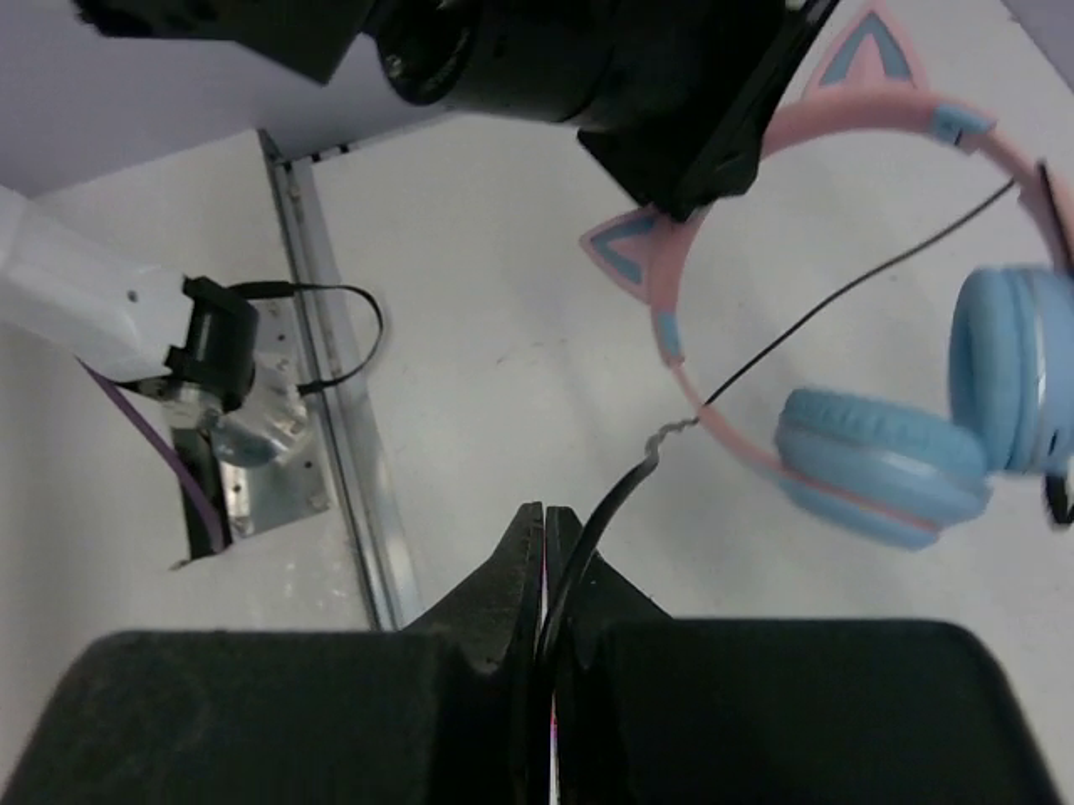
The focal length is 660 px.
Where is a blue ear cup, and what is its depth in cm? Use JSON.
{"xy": [896, 457], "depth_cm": 24.2}
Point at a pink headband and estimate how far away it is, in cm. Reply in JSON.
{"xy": [866, 84], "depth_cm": 29.0}
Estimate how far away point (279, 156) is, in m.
0.651
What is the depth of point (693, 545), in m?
0.497
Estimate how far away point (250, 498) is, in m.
0.520
